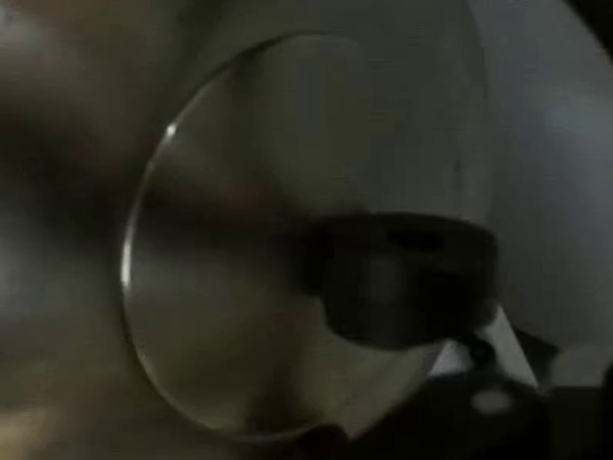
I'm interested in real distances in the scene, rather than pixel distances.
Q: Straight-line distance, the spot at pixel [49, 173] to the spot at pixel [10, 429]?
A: 4.0 centimetres
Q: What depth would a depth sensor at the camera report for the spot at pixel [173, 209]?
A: 17.4 centimetres
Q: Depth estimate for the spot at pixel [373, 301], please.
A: 17.5 centimetres
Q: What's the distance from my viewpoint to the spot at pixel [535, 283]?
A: 62.9 centimetres
